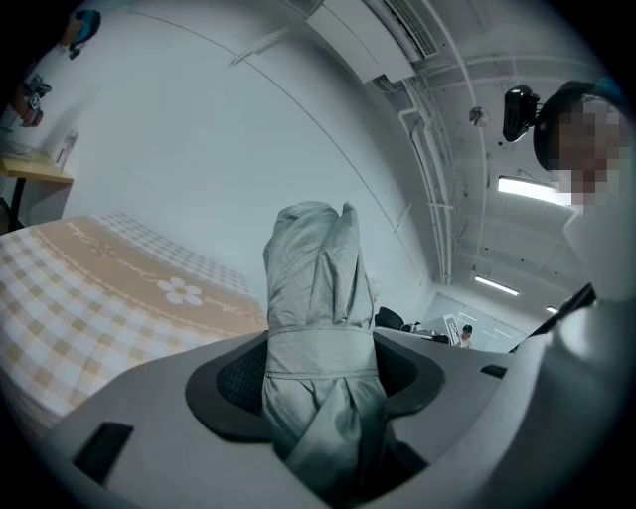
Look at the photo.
Query: Which object, point (289, 203) or point (435, 193), has more distance to the camera?
Result: Point (435, 193).
Query: What is the distance between the camera and the umbrella near (318, 299) (cm)? A rough figure will do.
Result: 9 cm.
Query: Would you say point (315, 163) is behind point (356, 174), depth-wise, from the camera's view? Reply YES or NO.
Result: NO.
Query: Could you tell me how far apart the umbrella near (318, 299) and point (428, 224) really are (cm)? A rough figure will do.
Result: 364 cm.
